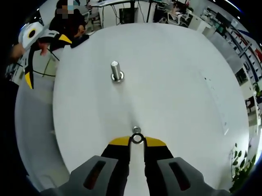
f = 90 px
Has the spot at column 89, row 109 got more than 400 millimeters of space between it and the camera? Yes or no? no
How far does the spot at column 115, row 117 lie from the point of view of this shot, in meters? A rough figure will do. 0.20 meters
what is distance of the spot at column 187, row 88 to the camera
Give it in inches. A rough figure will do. 9 inches
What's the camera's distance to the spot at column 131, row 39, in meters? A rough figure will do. 0.30 meters
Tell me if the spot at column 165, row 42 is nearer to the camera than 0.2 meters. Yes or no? no
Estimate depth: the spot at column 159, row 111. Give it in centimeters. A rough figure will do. 21 centimeters
